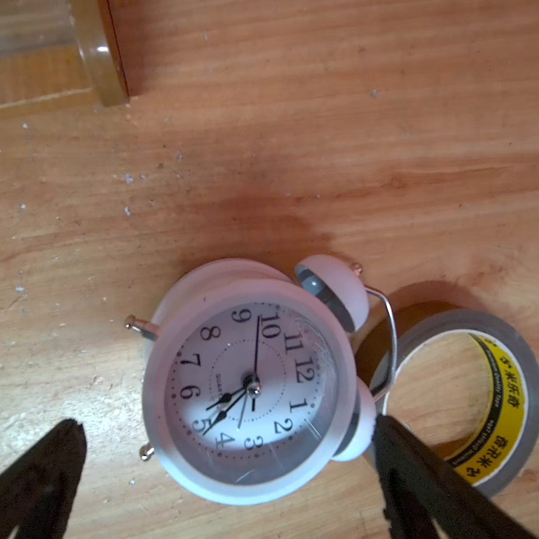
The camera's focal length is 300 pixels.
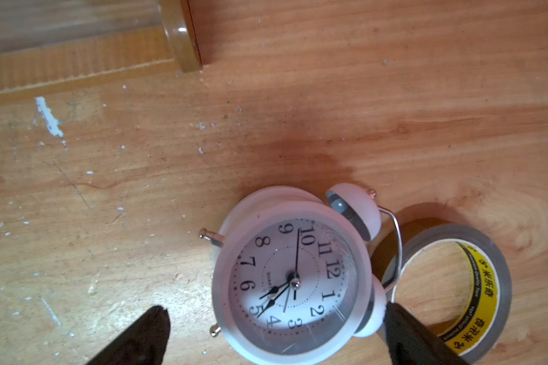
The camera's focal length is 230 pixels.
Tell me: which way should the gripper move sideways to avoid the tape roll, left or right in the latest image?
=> left
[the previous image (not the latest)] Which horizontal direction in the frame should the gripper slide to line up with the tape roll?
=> right
